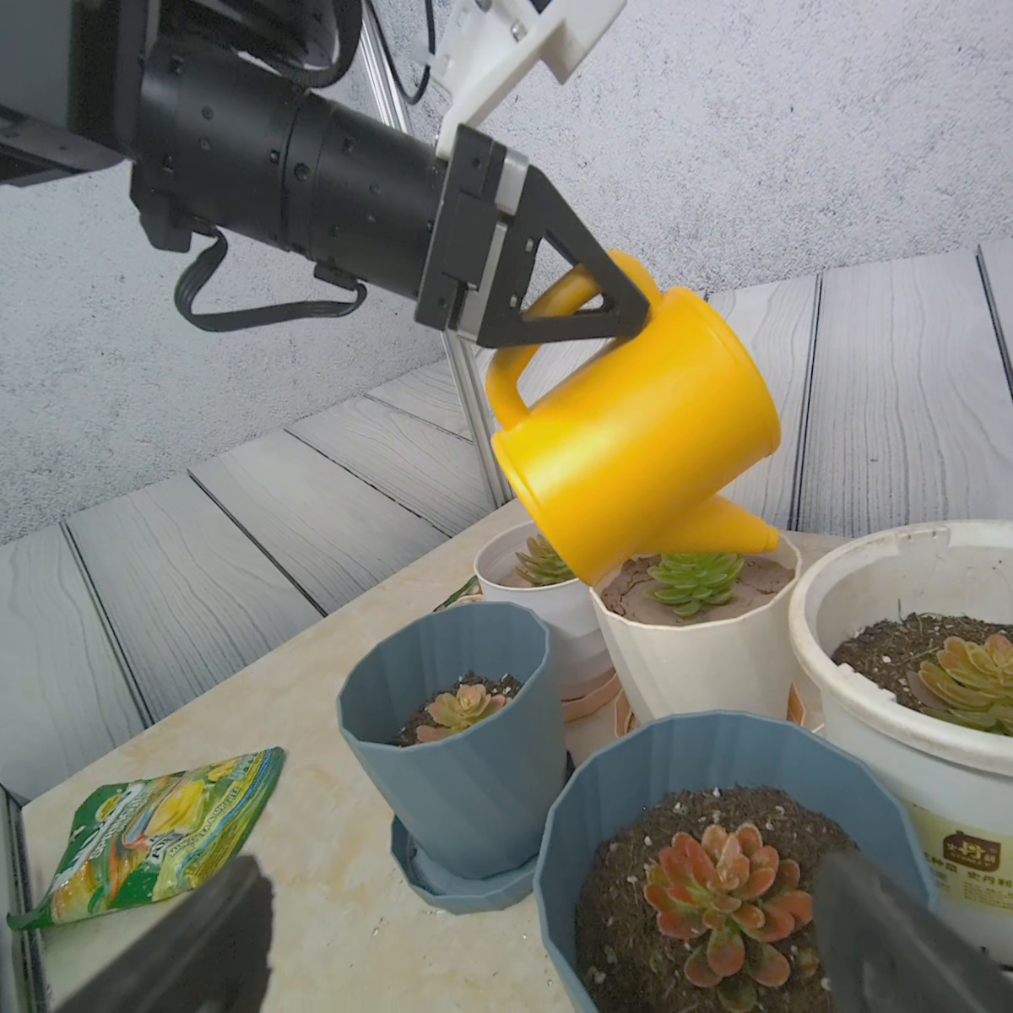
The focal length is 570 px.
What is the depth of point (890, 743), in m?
0.23
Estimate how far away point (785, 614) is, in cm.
32.1
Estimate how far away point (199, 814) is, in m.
0.45
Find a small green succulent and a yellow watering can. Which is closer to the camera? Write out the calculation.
Small green succulent: at (698, 578), depth ~ 35.4 cm
Yellow watering can: at (620, 458), depth ~ 25.6 cm
Comparison: 25.6 < 35.4
Answer: yellow watering can
